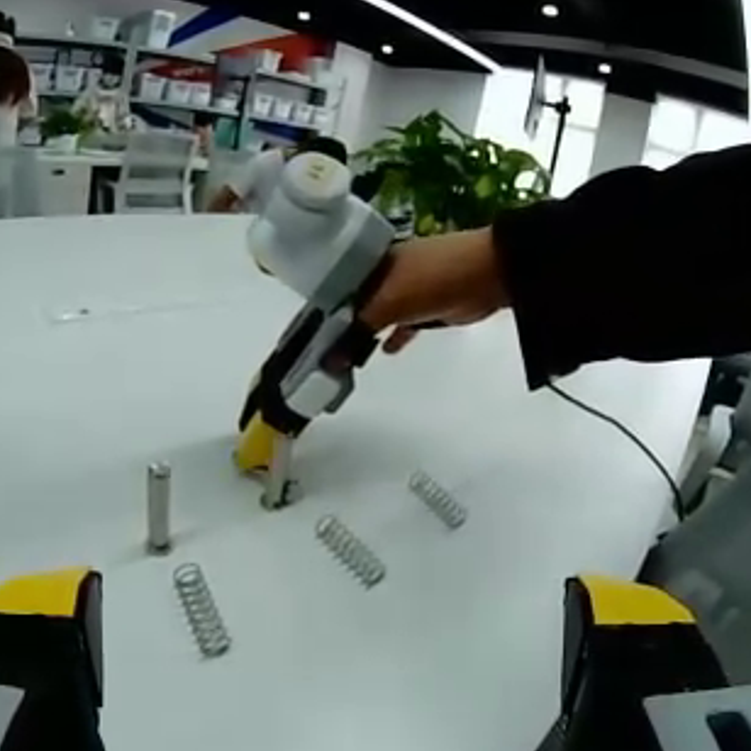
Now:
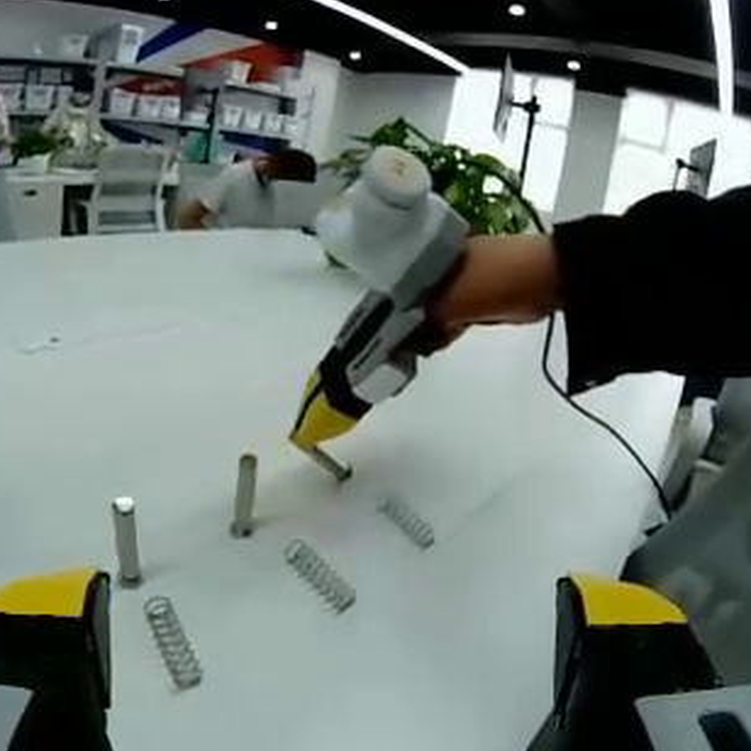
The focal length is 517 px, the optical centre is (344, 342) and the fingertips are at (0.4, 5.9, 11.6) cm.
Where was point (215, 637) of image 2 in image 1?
[243, 609]
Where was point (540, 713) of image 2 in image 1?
[549, 713]
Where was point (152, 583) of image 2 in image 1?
[183, 550]
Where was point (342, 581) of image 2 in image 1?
[372, 556]
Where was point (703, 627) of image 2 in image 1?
[711, 629]
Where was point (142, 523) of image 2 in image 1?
[173, 489]
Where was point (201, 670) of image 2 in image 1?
[228, 639]
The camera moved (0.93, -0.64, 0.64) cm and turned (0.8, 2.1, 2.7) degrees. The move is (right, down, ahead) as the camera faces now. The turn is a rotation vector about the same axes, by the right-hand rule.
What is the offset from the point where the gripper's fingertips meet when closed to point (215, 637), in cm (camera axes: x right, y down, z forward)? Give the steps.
Same point in image 1: (243, 609)
Lens distortion: too large to triangulate
Depth ≈ 23.5 cm
Right of the camera ≈ -6.8 cm
Down from the camera ≈ 15.6 cm
Offset = (right, down, depth) - fingertips = (-6.8, 15.6, 23.5) - (0.4, 5.9, 11.6) = (-7.2, 9.7, 11.9) cm
Between the fingers? no
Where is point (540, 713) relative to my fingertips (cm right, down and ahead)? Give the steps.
Same point in image 1: (549, 713)
Lens distortion: too large to triangulate
Depth ≈ 20.7 cm
Right of the camera ≈ 10.3 cm
Down from the camera ≈ 19.6 cm
Offset = (right, down, depth) - fingertips = (10.3, 19.6, 20.7) - (0.4, 5.9, 11.6) = (9.9, 13.7, 9.1) cm
Between the fingers? no
